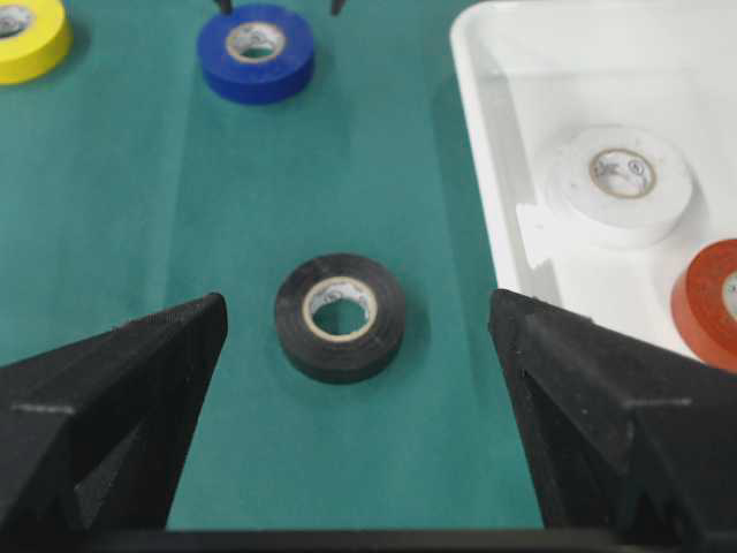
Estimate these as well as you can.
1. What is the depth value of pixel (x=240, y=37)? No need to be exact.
488 mm
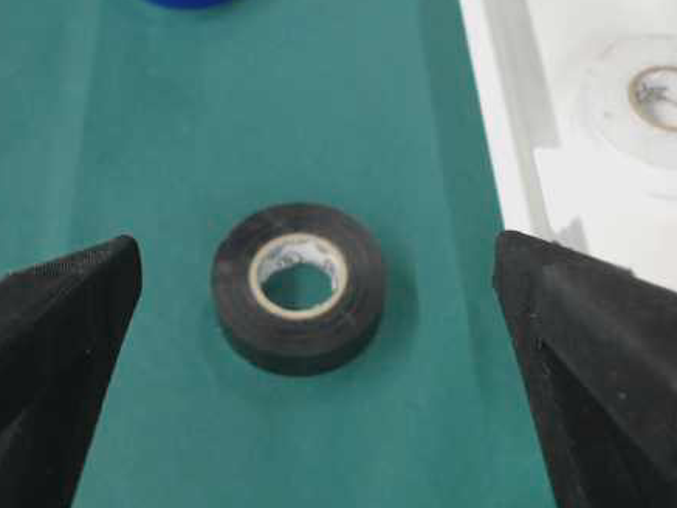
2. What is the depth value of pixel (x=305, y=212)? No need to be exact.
400 mm
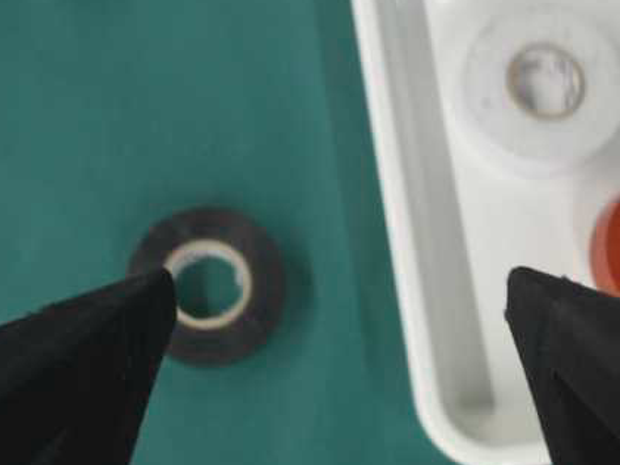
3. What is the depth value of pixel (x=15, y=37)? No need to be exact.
446 mm
